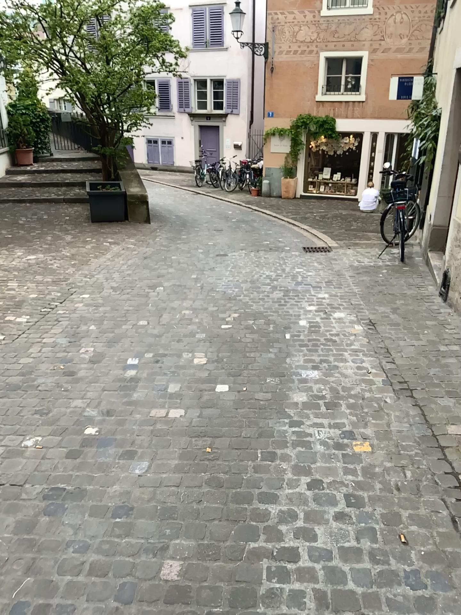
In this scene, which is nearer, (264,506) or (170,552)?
(170,552)

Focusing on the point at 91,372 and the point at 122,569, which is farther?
the point at 91,372

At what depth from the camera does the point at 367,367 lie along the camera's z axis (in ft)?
11.5

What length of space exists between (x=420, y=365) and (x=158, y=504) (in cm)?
211

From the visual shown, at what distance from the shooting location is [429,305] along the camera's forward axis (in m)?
4.67

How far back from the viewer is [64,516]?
215cm

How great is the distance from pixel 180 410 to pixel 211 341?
1.07m

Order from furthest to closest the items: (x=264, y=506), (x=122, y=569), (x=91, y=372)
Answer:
(x=91, y=372), (x=264, y=506), (x=122, y=569)

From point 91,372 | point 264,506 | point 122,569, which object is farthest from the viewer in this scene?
point 91,372

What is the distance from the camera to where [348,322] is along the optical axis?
4.33 metres

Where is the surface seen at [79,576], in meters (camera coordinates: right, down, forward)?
(-0.54, 1.00, 1.85)

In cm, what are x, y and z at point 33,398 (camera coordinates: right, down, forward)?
(-120, 60, 315)

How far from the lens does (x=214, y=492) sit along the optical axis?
228cm

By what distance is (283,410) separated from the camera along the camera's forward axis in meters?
2.96

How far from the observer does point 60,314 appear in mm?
4648

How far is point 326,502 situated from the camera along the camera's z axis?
2.20 meters

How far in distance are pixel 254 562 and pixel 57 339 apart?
2726 mm

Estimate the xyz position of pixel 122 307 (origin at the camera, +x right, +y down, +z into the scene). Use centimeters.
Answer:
(-100, 6, 480)

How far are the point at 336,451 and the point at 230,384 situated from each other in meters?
0.93

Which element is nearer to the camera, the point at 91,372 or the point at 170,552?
the point at 170,552

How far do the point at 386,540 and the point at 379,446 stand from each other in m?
0.64

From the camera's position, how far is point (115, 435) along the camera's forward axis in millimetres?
2744

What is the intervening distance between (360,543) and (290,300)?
10.1ft
